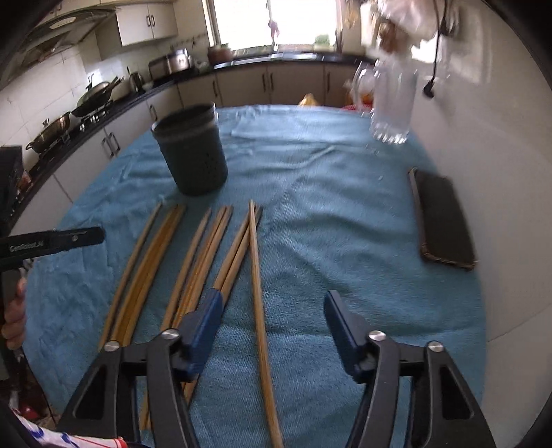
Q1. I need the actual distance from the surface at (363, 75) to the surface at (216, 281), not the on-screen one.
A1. 16.6 in

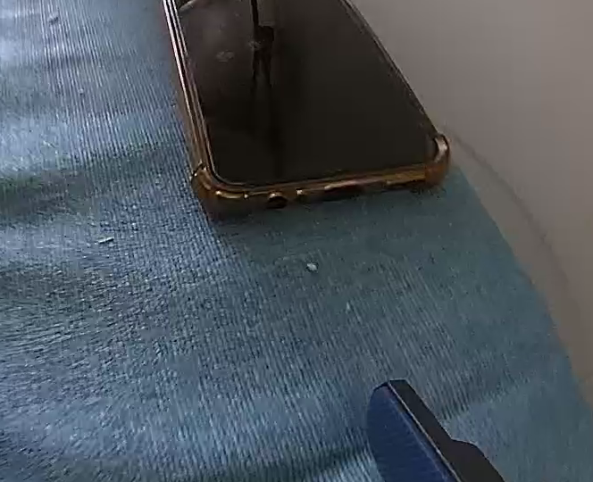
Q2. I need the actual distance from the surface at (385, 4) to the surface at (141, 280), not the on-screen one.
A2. 13.1 in

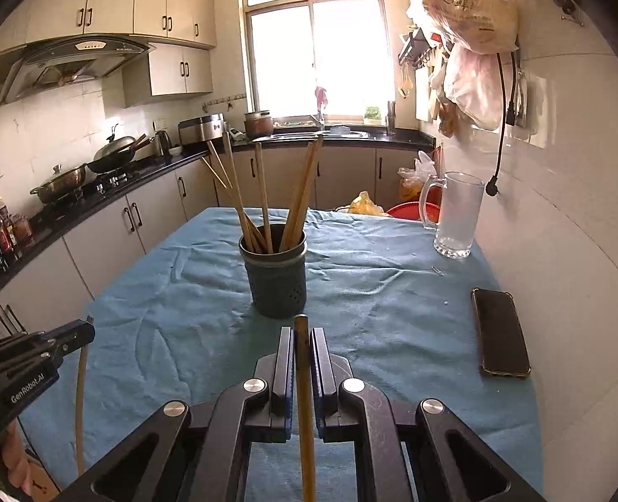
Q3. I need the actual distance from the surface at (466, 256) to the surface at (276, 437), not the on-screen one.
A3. 19.6 in

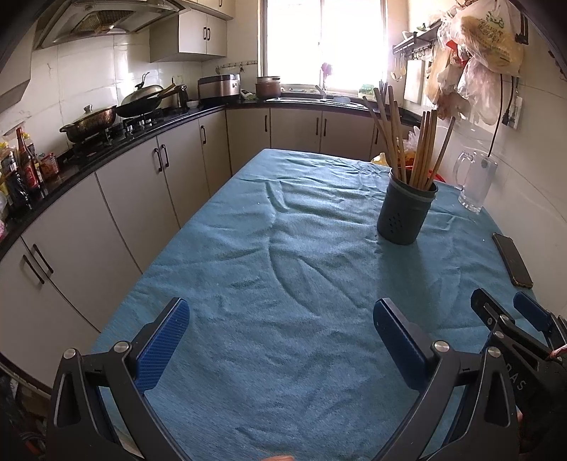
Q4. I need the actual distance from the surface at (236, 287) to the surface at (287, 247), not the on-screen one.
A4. 3.7 in

